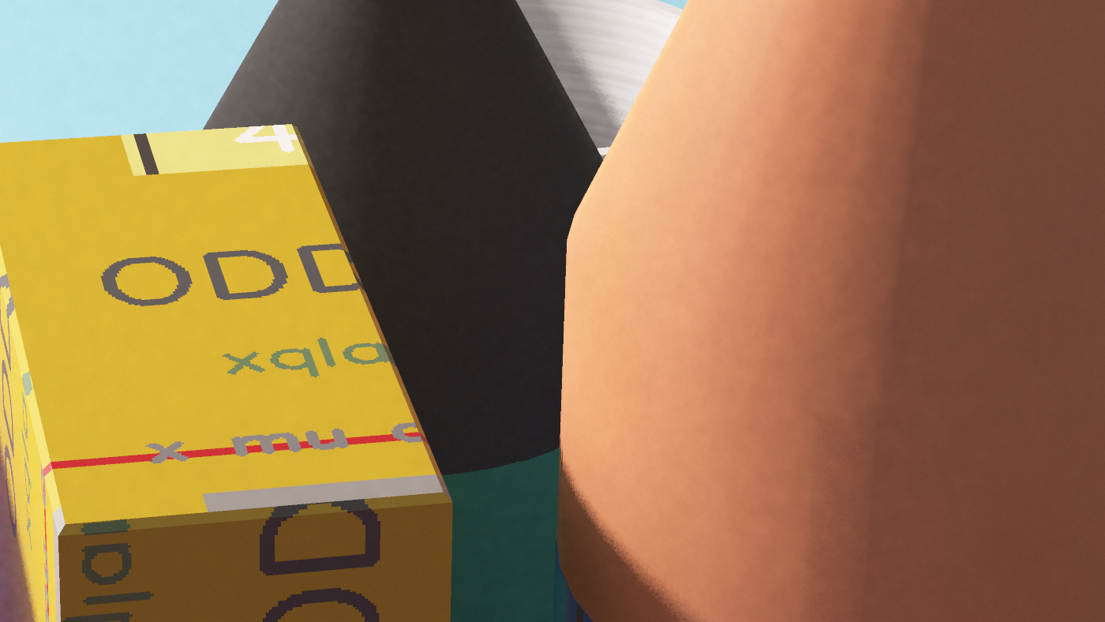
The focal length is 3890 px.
Which is the closer of the two, the spot at pixel (488, 543) or the spot at pixel (892, 596)?
the spot at pixel (892, 596)
Distance between the spot at pixel (320, 361) and the spot at pixel (936, 162) please
(Unit: cm) Roughly is fine.
approx. 7 cm
Is it more than 90 cm from the camera to the spot at pixel (320, 361)? Write 1 for yes and 0 for no.
0
Distance to the spot at pixel (402, 346) exceeds distance to the spot at pixel (936, 162) by how much? (Unit: cm) Roughly is fine.
approx. 12 cm
Tell me how far into the scene the spot at pixel (191, 135) sits, measured from the camera. (Unit: cm) Roughly is fine.
approx. 46 cm
Checking: how far is the spot at pixel (593, 614) from my camera right now? (Unit: cm) Roughly is fine.
approx. 41 cm
